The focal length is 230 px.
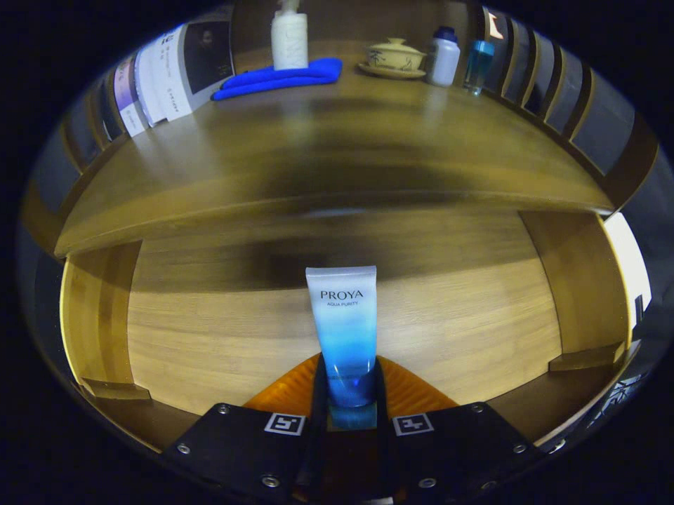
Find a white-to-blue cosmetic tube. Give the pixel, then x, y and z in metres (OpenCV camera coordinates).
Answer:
(345,330), at (0.004, 0.044, 0.108)

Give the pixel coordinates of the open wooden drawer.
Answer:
[97, 315]

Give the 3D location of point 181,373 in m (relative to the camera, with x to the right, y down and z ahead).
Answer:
(-0.148, 0.126, 0.148)

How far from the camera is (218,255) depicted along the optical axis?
7.90 inches

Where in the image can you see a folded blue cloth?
(280, 77)

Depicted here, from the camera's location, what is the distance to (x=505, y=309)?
0.566ft

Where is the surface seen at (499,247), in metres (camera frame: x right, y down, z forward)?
(0.174, -0.009, 0.203)

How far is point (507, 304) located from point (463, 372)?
0.292ft

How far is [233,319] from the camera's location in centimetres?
17.5

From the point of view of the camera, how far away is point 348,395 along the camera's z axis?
10.8 cm

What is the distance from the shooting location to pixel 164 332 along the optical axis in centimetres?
16.5

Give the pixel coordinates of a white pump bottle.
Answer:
[289,38]

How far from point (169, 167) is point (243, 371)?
18.2 centimetres

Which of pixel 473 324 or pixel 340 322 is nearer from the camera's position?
pixel 340 322

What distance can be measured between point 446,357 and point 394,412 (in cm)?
11.4

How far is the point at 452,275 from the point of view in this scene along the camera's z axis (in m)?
0.190

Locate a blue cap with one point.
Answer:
(446,34)

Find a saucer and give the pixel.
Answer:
(393, 74)

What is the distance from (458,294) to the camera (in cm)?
18.2

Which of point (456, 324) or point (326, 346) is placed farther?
point (456, 324)

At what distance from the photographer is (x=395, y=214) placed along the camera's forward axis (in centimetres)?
21.6

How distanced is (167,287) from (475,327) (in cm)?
30.0

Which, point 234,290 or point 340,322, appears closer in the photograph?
point 340,322
